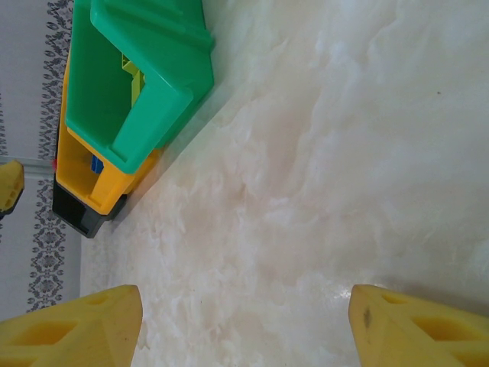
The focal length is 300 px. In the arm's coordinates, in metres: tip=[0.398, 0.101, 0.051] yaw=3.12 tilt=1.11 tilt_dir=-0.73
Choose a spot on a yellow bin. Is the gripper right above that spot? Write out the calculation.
Yellow bin: at (101, 190)
Going straight down, the gripper lands at: (333, 288)
Offset right in the image ≈ -0.264 m
Offset up in the image ≈ 0.068 m
Image right, in the arm's axes = (cos(yaw), sin(yaw)) = (cos(3.12), sin(3.12)) = (-1.000, 0.022)
Image up, in the arm's axes = (-sin(yaw), cos(yaw)) = (-0.022, -1.000)
Move = offset right × image right + offset up × image up = -0.264 × (-1.000, 0.022) + 0.068 × (-0.022, -1.000) = (0.263, -0.074) m
Target = tip + move = (0.398, 0.101) + (0.263, -0.074) = (0.661, 0.027) m
Length of the move = √(0.263² + (-0.074)²) = 0.273 m
Lined up (within 0.02 m)? 0.273 ≥ 0.02, so no
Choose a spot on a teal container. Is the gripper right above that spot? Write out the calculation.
Teal container: at (162, 34)
Going straight down, the gripper lands at: (333, 288)
Offset right in the image ≈ -0.087 m
Offset up in the image ≈ 0.144 m
Image right, in the arm's axes = (cos(yaw), sin(yaw)) = (cos(3.12), sin(3.12)) = (-1.000, 0.022)
Image up, in the arm's axes = (-sin(yaw), cos(yaw)) = (-0.022, -1.000)
Move = offset right × image right + offset up × image up = -0.087 × (-1.000, 0.022) + 0.144 × (-0.022, -1.000) = (0.084, -0.146) m
Target = tip + move = (0.398, 0.101) + (0.084, -0.146) = (0.482, -0.045) m
Length of the move = √(0.084² + (-0.146)²) = 0.168 m
Lined up (within 0.02 m)? 0.168 ≥ 0.02, so no
